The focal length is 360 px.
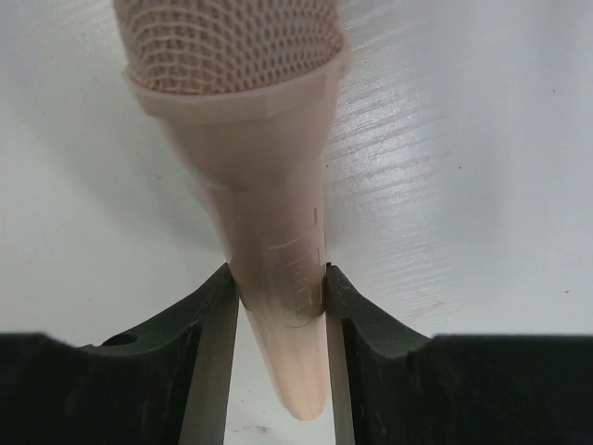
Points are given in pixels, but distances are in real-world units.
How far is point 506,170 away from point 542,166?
0.55 inches

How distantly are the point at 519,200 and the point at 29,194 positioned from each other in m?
0.192

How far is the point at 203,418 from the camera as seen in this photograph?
3.46 inches

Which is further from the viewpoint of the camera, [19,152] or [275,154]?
[19,152]

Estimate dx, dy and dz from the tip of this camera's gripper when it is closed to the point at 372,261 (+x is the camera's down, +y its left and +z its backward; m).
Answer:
(-0.003, -0.040, -0.018)

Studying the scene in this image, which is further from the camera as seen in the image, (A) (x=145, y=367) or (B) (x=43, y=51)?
(B) (x=43, y=51)

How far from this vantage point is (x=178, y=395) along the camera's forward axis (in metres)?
0.070

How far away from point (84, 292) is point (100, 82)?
0.106 m

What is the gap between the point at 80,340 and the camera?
197 millimetres

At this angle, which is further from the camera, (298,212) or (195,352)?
(298,212)

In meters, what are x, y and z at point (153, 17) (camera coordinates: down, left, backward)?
(-0.042, 0.029, -0.071)

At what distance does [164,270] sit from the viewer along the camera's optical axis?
16.4 centimetres

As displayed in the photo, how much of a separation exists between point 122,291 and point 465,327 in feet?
0.610

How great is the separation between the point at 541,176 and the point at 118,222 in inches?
6.64

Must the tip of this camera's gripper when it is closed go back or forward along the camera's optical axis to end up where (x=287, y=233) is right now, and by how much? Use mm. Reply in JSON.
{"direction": "back", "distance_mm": 41}

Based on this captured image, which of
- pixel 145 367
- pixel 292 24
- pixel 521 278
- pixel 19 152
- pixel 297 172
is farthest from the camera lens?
pixel 521 278

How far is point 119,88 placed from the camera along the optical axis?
0.365 ft

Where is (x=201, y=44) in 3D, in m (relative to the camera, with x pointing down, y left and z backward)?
(-0.036, 0.019, -0.072)

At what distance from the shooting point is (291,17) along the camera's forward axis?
75 millimetres

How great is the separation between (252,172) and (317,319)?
7.6 cm

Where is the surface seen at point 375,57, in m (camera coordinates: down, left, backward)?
(-0.051, -0.023, -0.109)

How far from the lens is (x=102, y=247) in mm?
153

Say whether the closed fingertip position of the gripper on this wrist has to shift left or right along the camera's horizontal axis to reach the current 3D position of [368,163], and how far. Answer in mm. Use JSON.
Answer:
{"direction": "right", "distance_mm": 32}

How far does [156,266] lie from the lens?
0.533 feet

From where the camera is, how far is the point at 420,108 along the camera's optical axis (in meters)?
0.120

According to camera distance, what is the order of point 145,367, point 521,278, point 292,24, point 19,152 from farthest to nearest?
point 521,278 → point 19,152 → point 292,24 → point 145,367

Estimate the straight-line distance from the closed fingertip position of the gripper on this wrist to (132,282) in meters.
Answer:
0.075
